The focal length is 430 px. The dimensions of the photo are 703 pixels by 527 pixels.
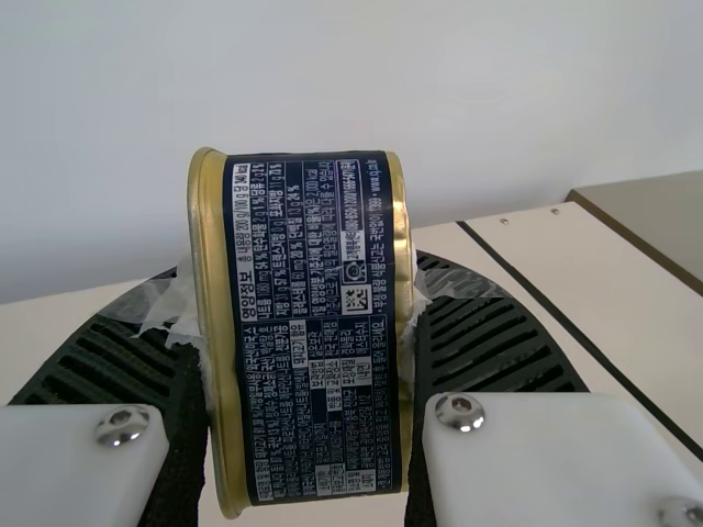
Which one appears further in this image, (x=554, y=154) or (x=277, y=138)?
(x=554, y=154)

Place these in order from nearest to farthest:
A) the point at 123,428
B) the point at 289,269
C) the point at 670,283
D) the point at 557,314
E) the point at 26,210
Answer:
the point at 123,428, the point at 289,269, the point at 26,210, the point at 557,314, the point at 670,283

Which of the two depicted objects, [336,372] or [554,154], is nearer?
[336,372]

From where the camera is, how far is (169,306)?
0.101 meters

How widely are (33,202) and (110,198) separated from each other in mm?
67

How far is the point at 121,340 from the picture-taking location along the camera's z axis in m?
0.092

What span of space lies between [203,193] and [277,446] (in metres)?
0.060

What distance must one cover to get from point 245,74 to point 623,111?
659 mm

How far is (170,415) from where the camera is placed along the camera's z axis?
0.246 feet

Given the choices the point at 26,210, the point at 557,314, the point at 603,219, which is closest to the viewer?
the point at 26,210

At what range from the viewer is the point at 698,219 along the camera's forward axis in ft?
2.762

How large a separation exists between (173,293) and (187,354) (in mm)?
20

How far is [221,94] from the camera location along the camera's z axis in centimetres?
42.9

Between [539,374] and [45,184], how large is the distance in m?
0.475

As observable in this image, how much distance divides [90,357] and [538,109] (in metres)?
0.691

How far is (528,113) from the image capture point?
639mm

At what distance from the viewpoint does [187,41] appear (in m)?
0.385

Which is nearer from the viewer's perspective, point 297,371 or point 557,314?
point 297,371

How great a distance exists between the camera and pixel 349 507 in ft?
1.169

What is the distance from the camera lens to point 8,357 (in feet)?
1.257

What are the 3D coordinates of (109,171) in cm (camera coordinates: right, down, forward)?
(-24.5, -8.6, 43.0)

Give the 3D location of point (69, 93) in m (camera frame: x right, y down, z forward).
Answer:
(-0.247, -0.143, 0.372)

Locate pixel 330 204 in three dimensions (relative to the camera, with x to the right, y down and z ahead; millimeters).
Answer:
(-5, -11, 94)
